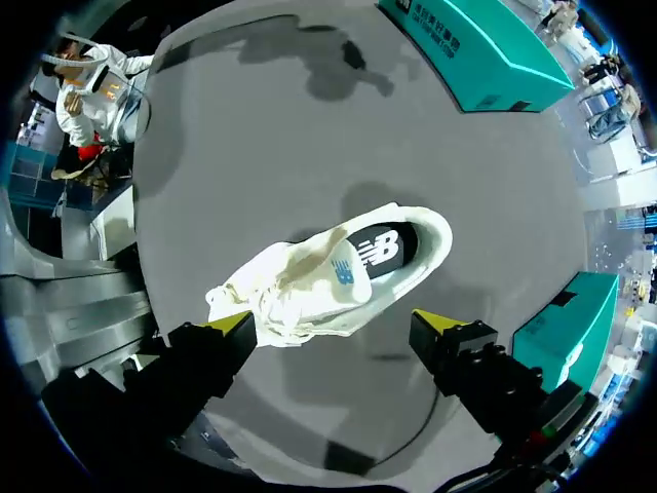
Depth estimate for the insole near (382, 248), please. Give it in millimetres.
235 mm or so.
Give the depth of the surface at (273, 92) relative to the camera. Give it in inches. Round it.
It's roughly 11 in from the lens.
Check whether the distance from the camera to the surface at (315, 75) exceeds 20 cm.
yep
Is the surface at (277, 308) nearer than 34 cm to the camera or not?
yep
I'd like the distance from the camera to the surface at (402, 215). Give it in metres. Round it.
The depth is 0.18 m.
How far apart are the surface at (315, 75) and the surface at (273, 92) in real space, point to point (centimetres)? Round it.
Somewhere around 7 cm.
